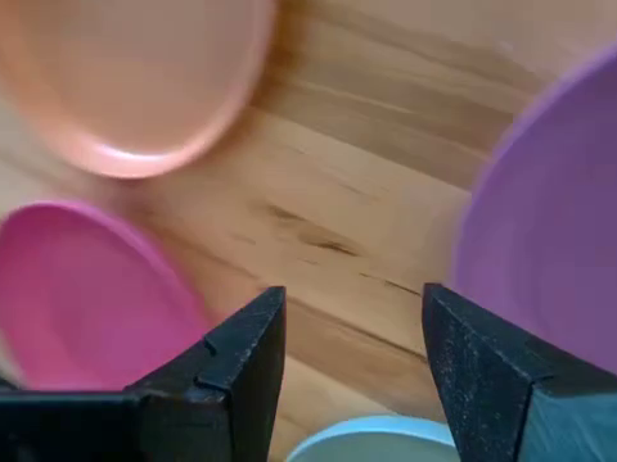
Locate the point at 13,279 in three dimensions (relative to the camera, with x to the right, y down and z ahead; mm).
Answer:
(-213, 35, 301)

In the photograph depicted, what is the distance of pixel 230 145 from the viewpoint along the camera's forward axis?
217 mm

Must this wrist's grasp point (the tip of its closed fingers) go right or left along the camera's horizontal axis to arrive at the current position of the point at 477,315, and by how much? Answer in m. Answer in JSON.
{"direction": "right", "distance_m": 0.022}

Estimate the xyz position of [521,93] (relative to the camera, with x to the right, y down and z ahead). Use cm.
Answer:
(8.3, -5.4, 16.1)

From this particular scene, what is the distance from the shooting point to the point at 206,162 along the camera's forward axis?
22.6cm

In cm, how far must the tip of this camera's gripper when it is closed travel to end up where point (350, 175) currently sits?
10.0

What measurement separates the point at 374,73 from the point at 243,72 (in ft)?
0.200

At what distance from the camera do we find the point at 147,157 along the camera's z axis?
234 millimetres

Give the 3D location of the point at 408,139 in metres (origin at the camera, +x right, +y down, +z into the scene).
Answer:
(0.044, -0.040, 0.183)

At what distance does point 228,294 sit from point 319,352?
64 millimetres

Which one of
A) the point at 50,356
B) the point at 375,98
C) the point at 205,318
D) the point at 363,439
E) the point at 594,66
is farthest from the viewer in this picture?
the point at 50,356

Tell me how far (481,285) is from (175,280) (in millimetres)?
159

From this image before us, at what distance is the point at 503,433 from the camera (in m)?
0.067

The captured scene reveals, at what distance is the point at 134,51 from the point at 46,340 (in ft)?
0.771

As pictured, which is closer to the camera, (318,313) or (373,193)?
(373,193)

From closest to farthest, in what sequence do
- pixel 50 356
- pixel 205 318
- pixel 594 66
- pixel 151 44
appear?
pixel 594 66 → pixel 151 44 → pixel 205 318 → pixel 50 356

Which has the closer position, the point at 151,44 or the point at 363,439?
the point at 151,44

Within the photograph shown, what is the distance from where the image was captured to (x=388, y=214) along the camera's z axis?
19.7cm

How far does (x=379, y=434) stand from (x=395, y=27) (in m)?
0.207

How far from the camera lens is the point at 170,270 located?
233mm

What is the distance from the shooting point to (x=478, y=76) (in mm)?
164

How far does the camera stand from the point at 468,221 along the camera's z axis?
0.180 meters

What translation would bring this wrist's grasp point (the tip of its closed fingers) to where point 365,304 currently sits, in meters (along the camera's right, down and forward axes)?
(0.018, 0.020, 0.109)

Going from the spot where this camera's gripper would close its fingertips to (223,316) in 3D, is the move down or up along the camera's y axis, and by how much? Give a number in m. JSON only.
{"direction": "down", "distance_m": 0.034}

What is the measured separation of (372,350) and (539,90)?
0.148 metres

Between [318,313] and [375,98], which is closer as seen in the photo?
[375,98]

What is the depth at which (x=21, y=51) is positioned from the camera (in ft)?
0.789
